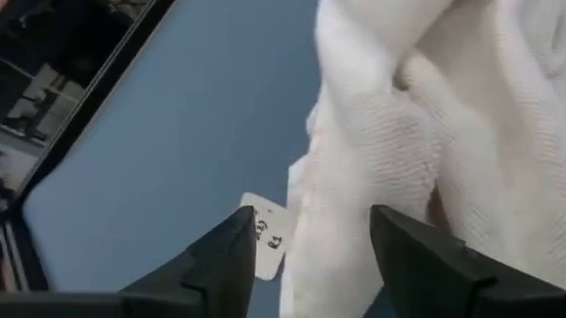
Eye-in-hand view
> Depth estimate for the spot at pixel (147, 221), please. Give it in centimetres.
28.4
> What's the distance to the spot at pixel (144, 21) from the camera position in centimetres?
44.1
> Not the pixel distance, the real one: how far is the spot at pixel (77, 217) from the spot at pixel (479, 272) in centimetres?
37.5
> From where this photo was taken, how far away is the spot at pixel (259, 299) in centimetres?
20.3
